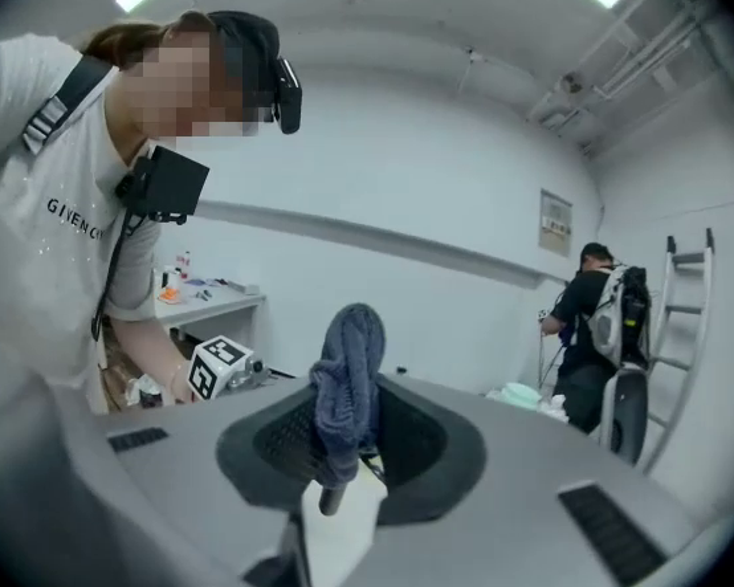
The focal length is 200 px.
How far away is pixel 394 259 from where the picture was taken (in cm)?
149.6

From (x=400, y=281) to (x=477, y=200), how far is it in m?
0.88

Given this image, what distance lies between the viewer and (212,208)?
1396 mm

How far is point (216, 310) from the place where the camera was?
42.26 inches

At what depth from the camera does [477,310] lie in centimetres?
156.3

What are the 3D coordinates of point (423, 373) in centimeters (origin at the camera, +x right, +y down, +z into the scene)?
(47.4, 66.7, 162.0)

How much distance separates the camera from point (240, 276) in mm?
1490

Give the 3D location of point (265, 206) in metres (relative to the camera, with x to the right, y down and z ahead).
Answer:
(-0.788, -0.678, 1.350)

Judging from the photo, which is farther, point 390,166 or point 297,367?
point 297,367

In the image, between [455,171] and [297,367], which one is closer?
[455,171]

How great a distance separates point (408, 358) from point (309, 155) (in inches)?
71.23

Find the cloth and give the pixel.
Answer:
[347, 384]

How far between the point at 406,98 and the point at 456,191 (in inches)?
37.57

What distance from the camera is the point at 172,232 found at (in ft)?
4.63

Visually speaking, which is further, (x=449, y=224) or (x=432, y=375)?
(x=432, y=375)

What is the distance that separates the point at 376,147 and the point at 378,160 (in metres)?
0.12

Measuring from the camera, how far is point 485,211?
1.38 m

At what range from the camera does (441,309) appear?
155.4 centimetres
